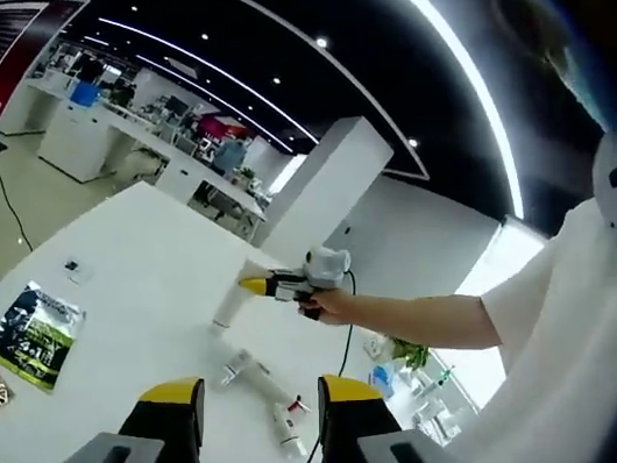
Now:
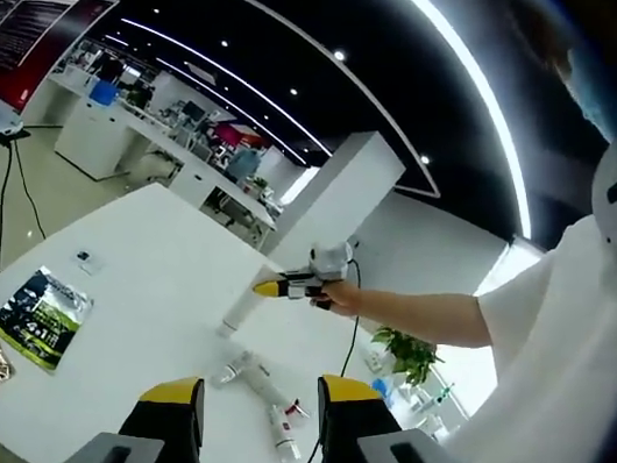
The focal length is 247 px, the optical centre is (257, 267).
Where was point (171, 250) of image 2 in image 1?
[161, 251]
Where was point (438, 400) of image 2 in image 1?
[439, 383]
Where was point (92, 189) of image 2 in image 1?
[78, 191]
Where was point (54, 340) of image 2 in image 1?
[49, 358]
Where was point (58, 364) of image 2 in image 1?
[56, 383]
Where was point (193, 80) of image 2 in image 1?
[175, 75]
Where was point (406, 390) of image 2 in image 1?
[407, 374]
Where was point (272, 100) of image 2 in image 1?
[257, 91]
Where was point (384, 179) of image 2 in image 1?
[373, 164]
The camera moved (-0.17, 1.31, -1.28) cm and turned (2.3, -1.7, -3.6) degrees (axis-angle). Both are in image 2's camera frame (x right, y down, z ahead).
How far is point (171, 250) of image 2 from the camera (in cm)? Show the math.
Match in image 1: (161, 251)
Lens distortion: too large to triangulate
Estimated depth ≈ 66.6 cm
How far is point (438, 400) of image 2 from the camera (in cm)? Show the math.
Match in image 1: (439, 383)
Lens distortion: too large to triangulate
Estimated depth ≈ 88.5 cm
